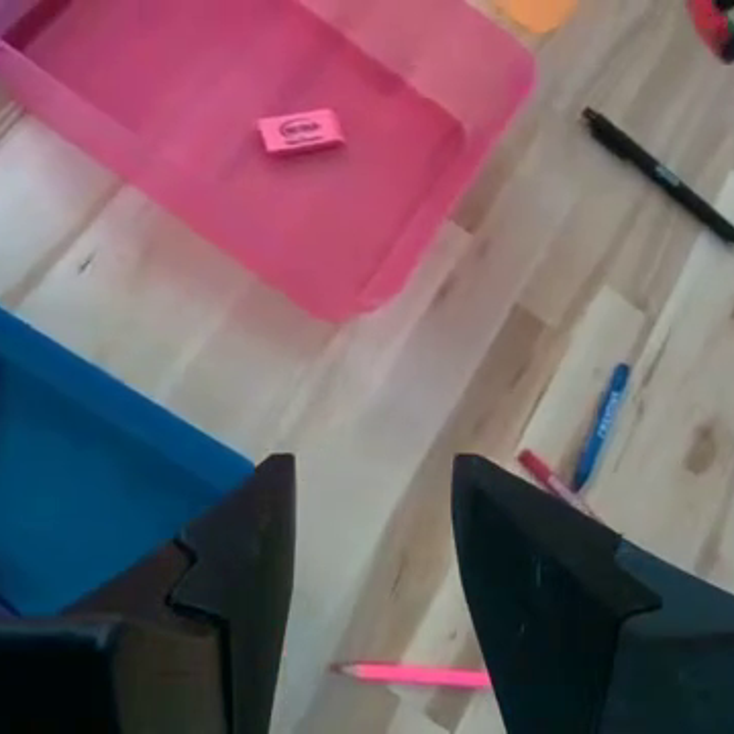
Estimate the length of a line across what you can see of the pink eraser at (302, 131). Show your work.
Actual size ≈ 4.6 cm
Opposite edges: (263, 138), (338, 126)
Size in pixels = sqrt((338 - 263)^2 + (138 - 126)^2) = 76 px
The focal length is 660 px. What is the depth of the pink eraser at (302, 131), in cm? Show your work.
Distance from the camera = focal length * actual size / size in pixels = 660 * 4.6 / 76 = 39.9 cm
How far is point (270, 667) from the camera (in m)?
0.082
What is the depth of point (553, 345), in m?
0.406
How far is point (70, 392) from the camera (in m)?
0.331
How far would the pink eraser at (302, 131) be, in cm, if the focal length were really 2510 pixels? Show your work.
Distance from the camera = focal length * actual size / size in pixels = 2510 * 4.6 / 76 = 151.9 cm
